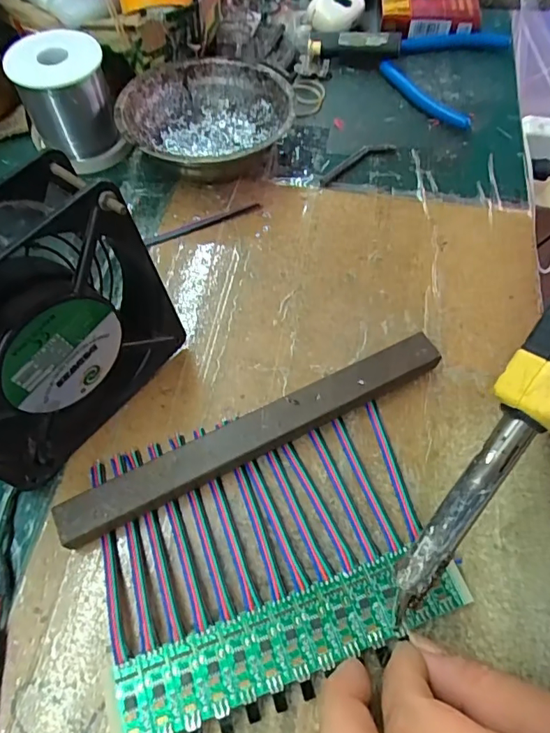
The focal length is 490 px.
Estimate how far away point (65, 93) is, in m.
0.331
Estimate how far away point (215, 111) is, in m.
0.347
